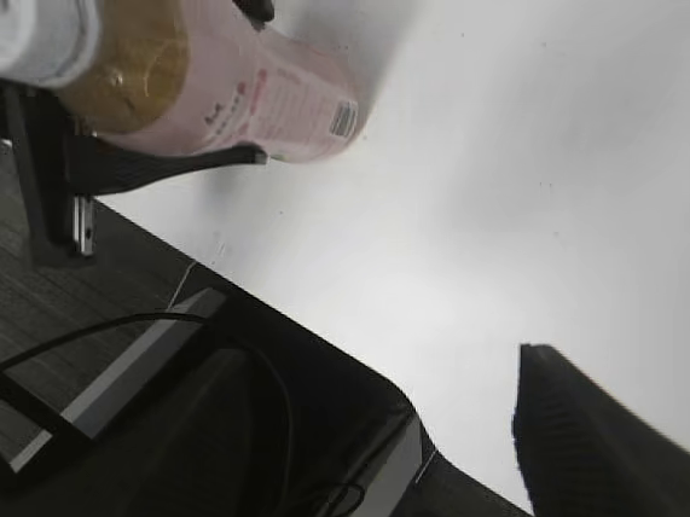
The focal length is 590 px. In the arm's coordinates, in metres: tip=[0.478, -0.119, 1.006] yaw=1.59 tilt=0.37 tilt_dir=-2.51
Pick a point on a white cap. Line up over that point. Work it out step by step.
White cap: pixel (50, 36)
Spot straight below the gripper: (463, 263)
Offset right in the picture ≈ -0.093 m
Offset up in the picture ≈ 0.081 m
Picture right, in the arm's axes = (cos(yaw), sin(yaw)) = (cos(1.59), sin(1.59)) = (-0.019, 1.000)
Picture up, in the arm's axes = (-sin(yaw), cos(yaw)) = (-1.000, -0.019)
Move = offset right × picture right + offset up × picture up = -0.093 × (-0.019, 1.000) + 0.081 × (-1.000, -0.019) = (-0.079, -0.095) m
Target = tip + move = (0.478, -0.119) + (-0.079, -0.095) = (0.399, -0.214) m
Length of the move = √((-0.079)² + (-0.095)²) = 0.124 m
Lined up before moving (within 0.02 m)? 0.124 ≥ 0.02, so no
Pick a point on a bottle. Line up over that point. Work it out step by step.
Bottle: pixel (167, 77)
Spot straight below the gripper: (463, 263)
Offset right in the picture ≈ -0.080 m
Offset up in the picture ≈ 0.076 m
Picture right, in the arm's axes = (cos(yaw), sin(yaw)) = (cos(1.59), sin(1.59)) = (-0.019, 1.000)
Picture up, in the arm's axes = (-sin(yaw), cos(yaw)) = (-1.000, -0.019)
Move = offset right × picture right + offset up × picture up = -0.080 × (-0.019, 1.000) + 0.076 × (-1.000, -0.019) = (-0.074, -0.081) m
Target = tip + move = (0.478, -0.119) + (-0.074, -0.081) = (0.404, -0.200) m
Length of the move = √((-0.074)² + (-0.081)²) = 0.110 m
Lined up before moving (within 0.02 m)? 0.110 ≥ 0.02, so no
